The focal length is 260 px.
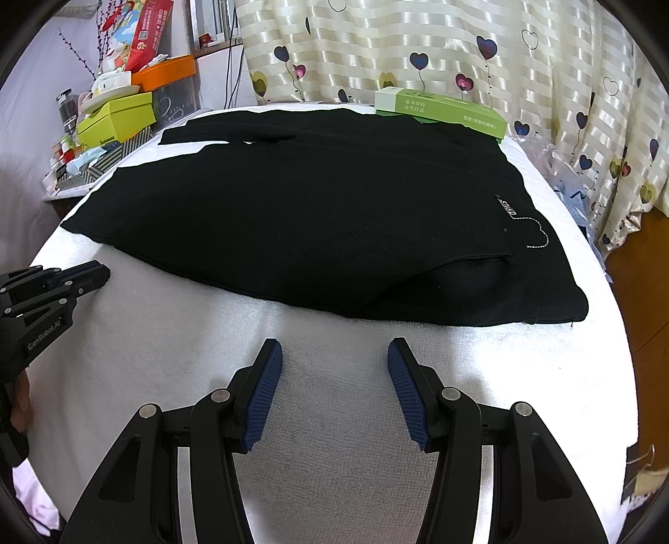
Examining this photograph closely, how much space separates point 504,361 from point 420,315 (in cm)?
5.7

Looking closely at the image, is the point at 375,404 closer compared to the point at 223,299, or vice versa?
the point at 375,404

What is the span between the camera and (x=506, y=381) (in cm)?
10.6

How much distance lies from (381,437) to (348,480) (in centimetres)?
2.4

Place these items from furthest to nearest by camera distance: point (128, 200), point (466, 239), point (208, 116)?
point (208, 116) → point (128, 200) → point (466, 239)

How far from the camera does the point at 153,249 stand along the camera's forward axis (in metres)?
0.167

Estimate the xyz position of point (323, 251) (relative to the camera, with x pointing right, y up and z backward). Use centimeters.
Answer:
(-0.6, 1.7, -15.1)

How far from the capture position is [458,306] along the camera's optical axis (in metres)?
0.125

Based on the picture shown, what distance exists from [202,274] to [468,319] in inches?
6.26

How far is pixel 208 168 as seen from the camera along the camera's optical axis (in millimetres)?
242

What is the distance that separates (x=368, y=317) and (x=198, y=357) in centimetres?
9.4

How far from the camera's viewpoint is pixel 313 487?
8.2 cm

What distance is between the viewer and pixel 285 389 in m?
0.112

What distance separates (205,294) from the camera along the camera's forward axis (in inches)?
5.82

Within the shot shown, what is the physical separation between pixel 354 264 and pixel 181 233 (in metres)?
0.137

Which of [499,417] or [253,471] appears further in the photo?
[253,471]

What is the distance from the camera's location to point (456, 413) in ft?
0.211

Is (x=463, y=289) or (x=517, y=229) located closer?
(x=463, y=289)

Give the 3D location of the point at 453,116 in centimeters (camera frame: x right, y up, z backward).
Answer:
(20.7, 28.0, -34.0)

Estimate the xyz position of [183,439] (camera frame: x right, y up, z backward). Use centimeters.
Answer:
(-4.8, -5.1, -6.1)

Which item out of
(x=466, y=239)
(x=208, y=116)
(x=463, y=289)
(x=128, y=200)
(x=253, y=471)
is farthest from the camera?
(x=208, y=116)

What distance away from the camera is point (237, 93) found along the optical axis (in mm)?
600

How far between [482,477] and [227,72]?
0.944 m
